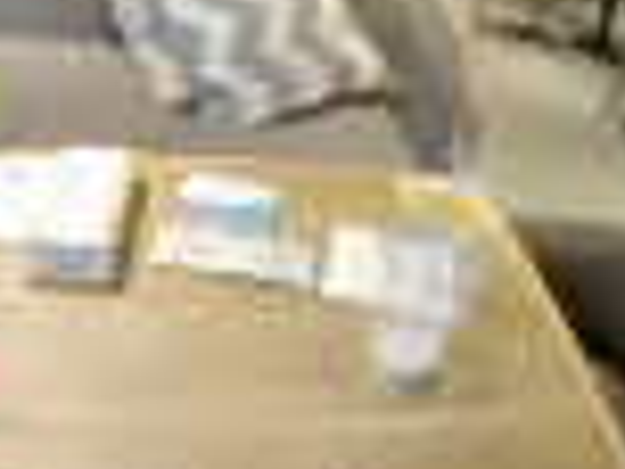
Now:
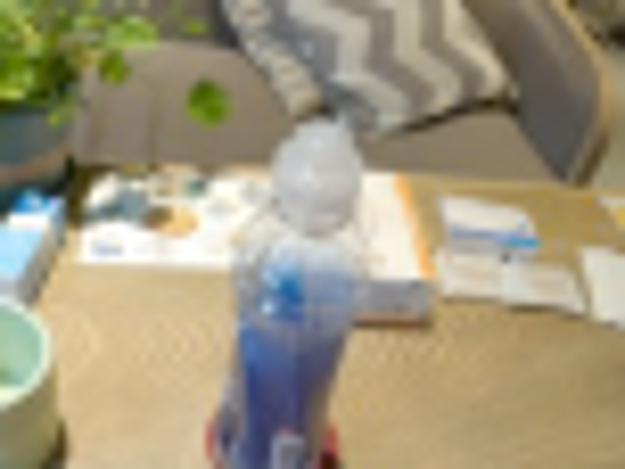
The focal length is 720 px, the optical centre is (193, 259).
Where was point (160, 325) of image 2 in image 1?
out of view
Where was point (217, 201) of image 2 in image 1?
out of view
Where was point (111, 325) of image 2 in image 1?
out of view
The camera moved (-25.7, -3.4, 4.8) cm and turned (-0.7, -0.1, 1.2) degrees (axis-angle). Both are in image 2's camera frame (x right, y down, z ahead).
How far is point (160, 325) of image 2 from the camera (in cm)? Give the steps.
Match in image 1: out of view, so can't triangulate
Estimated depth: about 56.4 cm
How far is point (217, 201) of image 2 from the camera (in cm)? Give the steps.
Match in image 1: out of view, so can't triangulate
Estimated depth: about 70.4 cm
